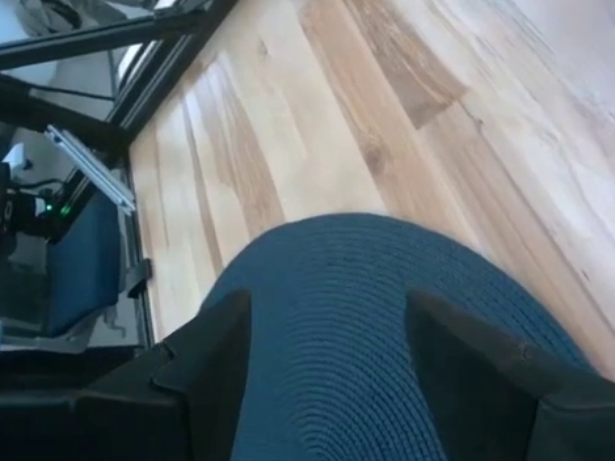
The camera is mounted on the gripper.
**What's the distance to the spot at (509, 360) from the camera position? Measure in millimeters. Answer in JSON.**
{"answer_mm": 70}

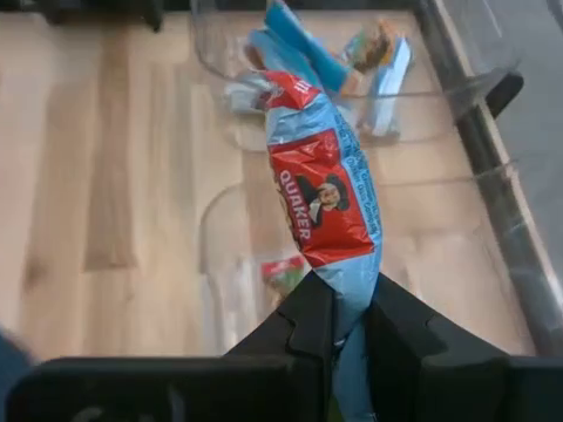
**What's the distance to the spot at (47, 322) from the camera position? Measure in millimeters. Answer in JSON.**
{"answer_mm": 290}

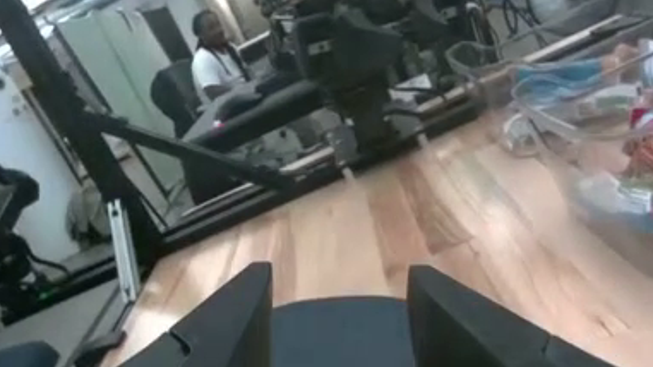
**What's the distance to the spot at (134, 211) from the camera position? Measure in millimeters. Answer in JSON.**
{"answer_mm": 786}

